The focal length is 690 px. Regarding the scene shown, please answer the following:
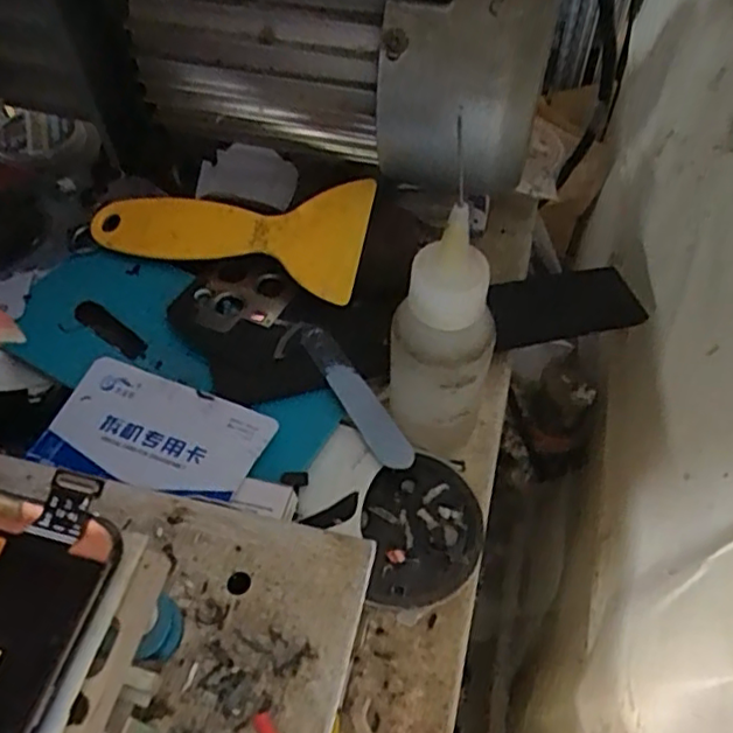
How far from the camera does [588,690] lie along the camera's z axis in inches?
10.21

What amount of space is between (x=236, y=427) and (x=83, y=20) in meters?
0.17

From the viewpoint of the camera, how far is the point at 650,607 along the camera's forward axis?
0.22m

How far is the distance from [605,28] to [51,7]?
21.5cm

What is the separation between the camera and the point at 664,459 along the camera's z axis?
259mm

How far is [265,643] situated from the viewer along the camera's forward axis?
0.531 feet

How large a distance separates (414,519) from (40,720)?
16.2 centimetres

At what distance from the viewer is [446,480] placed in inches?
10.32

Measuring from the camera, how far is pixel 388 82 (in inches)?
9.90

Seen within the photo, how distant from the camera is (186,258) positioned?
310 mm

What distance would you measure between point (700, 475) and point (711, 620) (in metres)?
0.06

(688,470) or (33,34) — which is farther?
(33,34)

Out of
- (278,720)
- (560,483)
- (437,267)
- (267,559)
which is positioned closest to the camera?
(278,720)

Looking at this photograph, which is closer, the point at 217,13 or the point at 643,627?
the point at 643,627

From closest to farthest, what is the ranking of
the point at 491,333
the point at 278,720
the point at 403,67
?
the point at 278,720, the point at 491,333, the point at 403,67

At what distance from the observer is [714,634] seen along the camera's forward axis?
180 mm

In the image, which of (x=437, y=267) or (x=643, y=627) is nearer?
(x=437, y=267)

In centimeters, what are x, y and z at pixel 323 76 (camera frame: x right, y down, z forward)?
(-1.7, -11.3, 26.9)

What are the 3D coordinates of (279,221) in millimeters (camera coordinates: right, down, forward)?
(-38, -63, 300)

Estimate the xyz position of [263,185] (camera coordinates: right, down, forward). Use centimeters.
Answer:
(-5.2, -9.0, 34.4)

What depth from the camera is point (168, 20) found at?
27.1 cm

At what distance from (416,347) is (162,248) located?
14.8 cm

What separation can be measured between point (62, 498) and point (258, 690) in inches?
2.65
